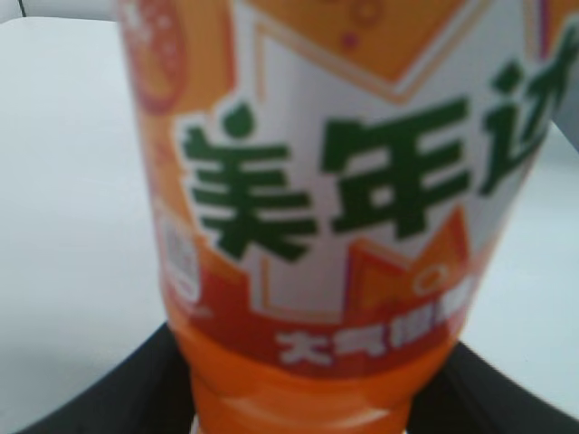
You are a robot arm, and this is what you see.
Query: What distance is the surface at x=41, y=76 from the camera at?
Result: 42.6 centimeters.
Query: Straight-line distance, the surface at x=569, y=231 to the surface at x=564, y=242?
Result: 1.4 centimeters.
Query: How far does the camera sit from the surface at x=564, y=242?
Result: 26.6 centimeters.
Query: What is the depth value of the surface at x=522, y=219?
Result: 28.2 centimeters.
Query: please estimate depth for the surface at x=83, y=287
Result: 22.7 centimeters.
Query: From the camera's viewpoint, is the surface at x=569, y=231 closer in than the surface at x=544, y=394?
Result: No.
